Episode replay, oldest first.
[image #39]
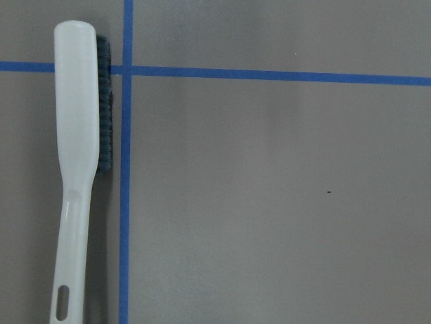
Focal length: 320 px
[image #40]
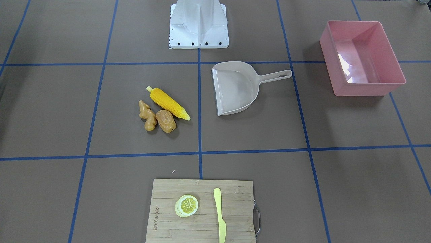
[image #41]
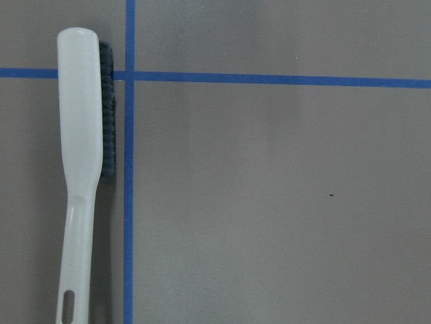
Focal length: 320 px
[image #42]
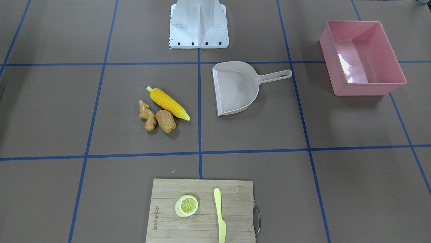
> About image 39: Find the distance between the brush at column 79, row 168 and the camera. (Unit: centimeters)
Looks like 30.3 centimetres.
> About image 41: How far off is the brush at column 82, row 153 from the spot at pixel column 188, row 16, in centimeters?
About 18.6 centimetres.
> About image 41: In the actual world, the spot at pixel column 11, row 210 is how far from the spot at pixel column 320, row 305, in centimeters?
Best guess: 36.1 centimetres.
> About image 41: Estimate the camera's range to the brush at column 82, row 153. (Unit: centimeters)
Around 30.6 centimetres.
